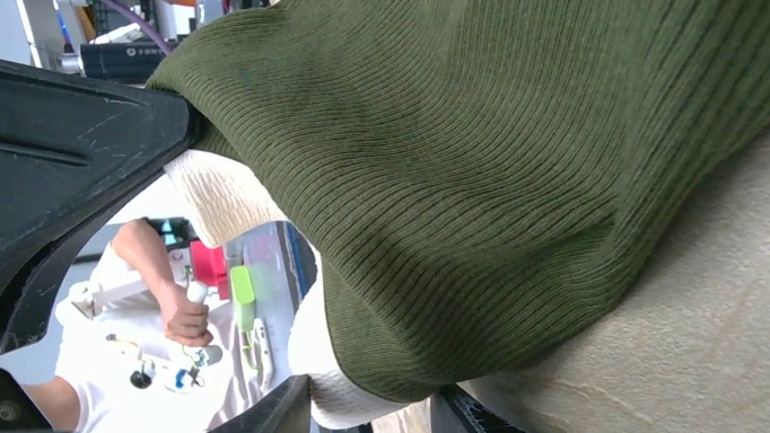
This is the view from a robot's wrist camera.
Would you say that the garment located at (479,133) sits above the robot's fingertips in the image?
yes
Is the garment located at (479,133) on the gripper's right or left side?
right
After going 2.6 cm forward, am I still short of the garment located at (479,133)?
no
